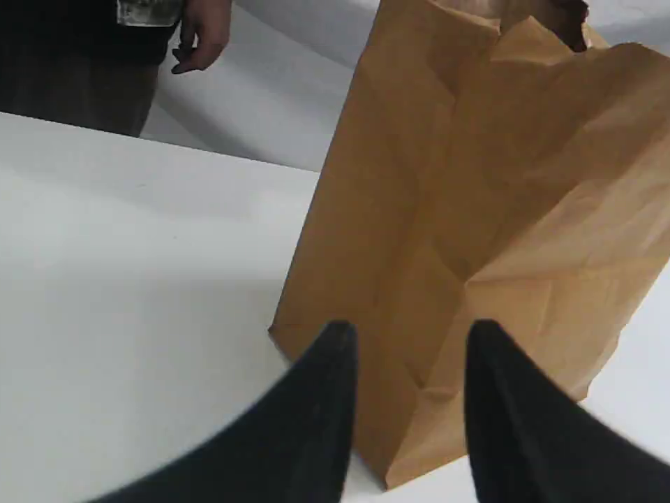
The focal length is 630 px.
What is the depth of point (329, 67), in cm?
130.0
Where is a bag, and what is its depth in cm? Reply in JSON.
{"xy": [530, 156], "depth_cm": 29.4}
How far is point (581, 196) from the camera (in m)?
0.303
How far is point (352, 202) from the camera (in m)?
0.373
